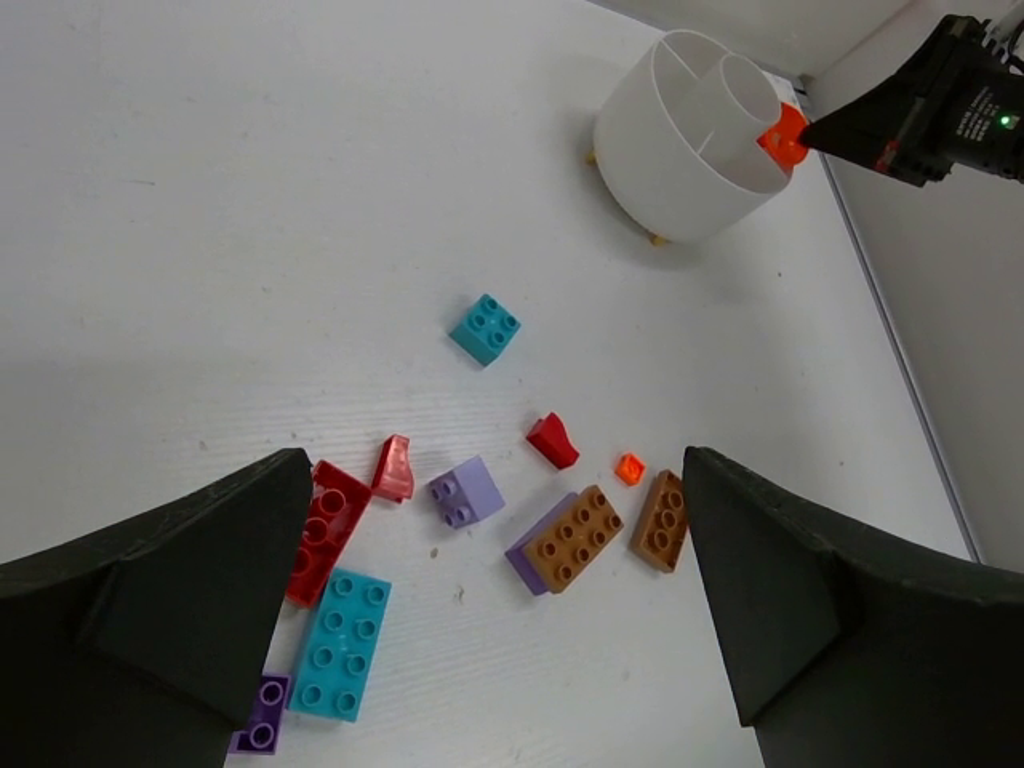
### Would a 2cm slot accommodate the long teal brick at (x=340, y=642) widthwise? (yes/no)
no

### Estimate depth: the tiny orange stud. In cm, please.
43.1cm

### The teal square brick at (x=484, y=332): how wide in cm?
3.2cm

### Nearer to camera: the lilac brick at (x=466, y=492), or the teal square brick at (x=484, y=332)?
the lilac brick

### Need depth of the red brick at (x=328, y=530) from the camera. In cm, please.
30.6cm

